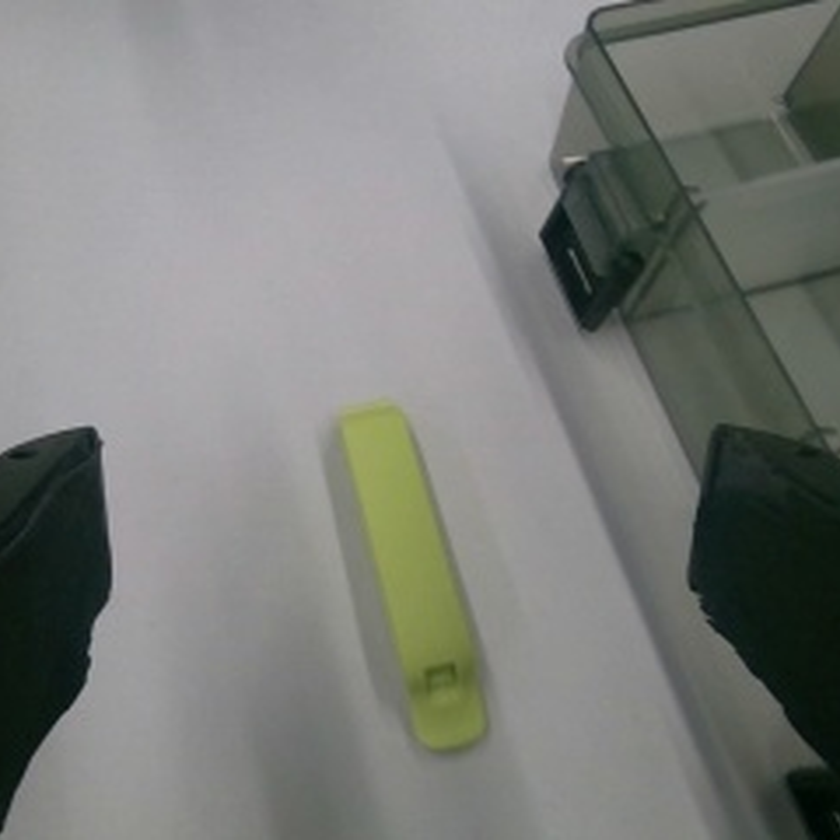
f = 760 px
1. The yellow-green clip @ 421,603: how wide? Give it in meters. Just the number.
0.013
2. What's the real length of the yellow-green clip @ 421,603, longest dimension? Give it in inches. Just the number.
2.6
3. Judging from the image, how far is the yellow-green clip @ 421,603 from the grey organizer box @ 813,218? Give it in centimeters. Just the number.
10.8
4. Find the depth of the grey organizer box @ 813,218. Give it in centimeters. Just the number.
14.9
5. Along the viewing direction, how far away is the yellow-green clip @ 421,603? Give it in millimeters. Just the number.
139
